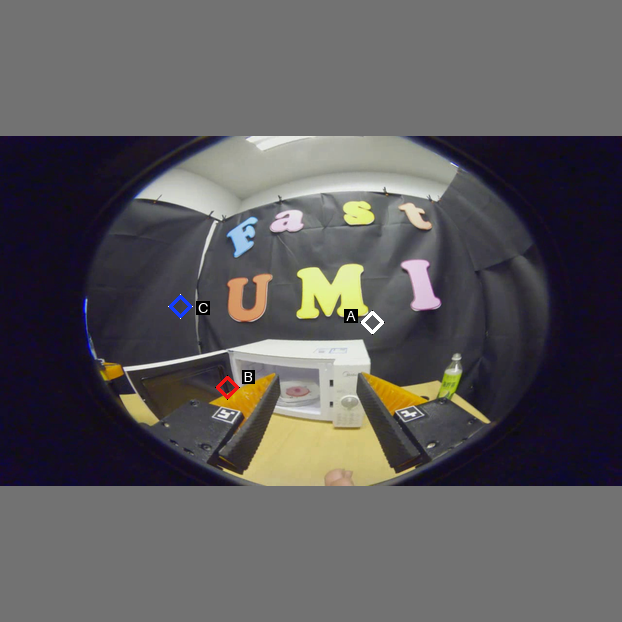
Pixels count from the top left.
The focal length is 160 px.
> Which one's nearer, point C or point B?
Point B.
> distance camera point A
Approx. 67.1 cm.
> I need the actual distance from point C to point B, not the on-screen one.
Approx. 83.2 cm.
